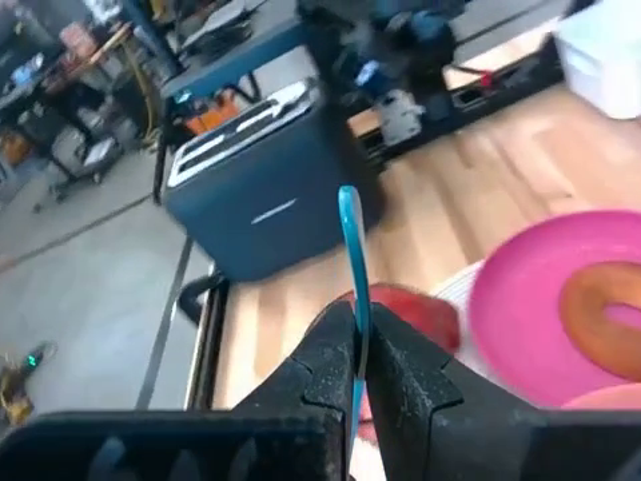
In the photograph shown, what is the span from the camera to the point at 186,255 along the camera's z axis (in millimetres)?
2505

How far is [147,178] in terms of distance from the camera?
3679mm

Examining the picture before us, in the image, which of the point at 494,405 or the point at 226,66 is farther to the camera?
the point at 226,66

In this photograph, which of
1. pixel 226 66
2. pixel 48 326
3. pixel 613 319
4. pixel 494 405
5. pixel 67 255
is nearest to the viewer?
pixel 494 405

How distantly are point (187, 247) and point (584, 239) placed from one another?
2396 millimetres

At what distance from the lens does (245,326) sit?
0.551 metres

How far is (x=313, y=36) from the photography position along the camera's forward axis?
901 mm

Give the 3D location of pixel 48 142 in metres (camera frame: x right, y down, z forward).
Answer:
(-2.780, -1.003, 4.379)

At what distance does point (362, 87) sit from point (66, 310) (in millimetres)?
2884

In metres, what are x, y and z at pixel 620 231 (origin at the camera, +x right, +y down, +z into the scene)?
(0.266, -0.008, 0.381)

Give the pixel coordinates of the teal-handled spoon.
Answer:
(359, 277)

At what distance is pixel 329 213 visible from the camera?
0.527 metres

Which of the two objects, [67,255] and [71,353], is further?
[67,255]

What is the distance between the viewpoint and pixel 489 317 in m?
0.388

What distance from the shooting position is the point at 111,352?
219.7cm

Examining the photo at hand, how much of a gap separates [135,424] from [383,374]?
0.055 metres

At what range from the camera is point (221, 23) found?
1.067m

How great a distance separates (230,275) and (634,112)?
0.519 metres
